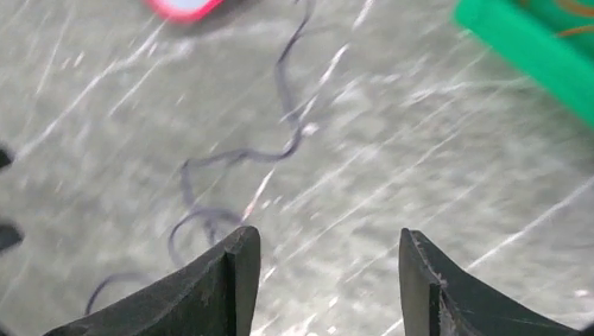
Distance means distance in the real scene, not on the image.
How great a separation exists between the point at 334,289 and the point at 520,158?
14.7 centimetres

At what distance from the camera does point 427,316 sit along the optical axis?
0.092 m

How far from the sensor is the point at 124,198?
15.83 inches

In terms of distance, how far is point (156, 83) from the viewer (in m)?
0.406

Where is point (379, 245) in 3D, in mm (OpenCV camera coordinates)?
(55, 51, 335)

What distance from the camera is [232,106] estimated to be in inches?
15.06

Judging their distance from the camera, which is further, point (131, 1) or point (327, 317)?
point (131, 1)

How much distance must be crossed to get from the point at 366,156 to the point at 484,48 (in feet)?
0.344

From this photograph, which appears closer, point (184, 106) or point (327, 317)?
point (327, 317)

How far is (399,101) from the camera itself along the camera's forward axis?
342mm

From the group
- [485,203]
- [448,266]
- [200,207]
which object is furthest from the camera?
[200,207]

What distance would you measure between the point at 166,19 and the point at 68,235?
183 millimetres

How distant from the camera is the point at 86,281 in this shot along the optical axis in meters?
0.404

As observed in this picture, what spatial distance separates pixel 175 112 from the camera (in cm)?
39.7

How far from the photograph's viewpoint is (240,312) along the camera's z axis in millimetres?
126

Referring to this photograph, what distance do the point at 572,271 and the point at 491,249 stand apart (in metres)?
0.049

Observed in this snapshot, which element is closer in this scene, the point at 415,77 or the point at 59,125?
the point at 415,77

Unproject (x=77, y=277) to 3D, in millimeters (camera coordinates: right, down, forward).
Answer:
(-165, 83, 407)

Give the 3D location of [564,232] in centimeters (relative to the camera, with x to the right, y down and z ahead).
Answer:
(16.3, 3.9, 29.8)

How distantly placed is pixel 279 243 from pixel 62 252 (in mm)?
178

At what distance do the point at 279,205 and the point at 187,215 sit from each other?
0.072 metres

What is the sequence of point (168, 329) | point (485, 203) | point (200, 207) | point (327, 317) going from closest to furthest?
point (168, 329), point (485, 203), point (327, 317), point (200, 207)

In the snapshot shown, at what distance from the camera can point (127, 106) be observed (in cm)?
41.2
